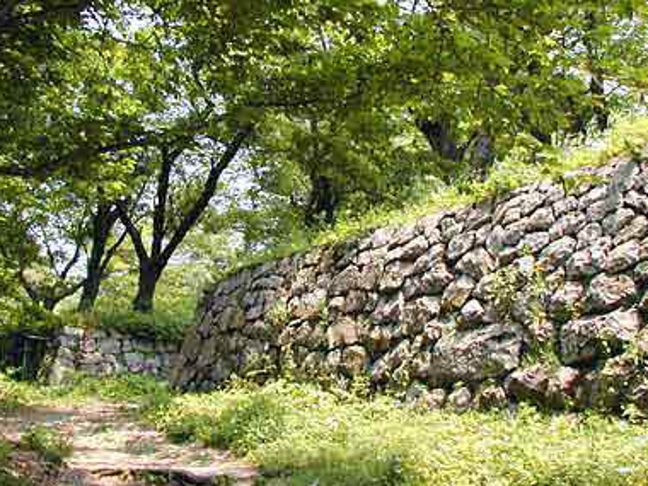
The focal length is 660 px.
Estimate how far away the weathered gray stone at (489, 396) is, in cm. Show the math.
Edge pixels: (474, 400), (508, 400)
True size ≈ 34.4 cm
Size in the image = 508 - 474 = 34 px
Depth = focal length × true size / size in the image = 660 × 34.4 / 34 = 667.8 cm
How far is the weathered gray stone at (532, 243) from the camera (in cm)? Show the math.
Edge pixels: (516, 246), (549, 239)
True size ≈ 37.6 cm
Size in the image = √((549 - 516)² + (246 - 239)²) = 34 px
Depth = focal length × true size / size in the image = 660 × 37.6 / 34 = 729.9 cm
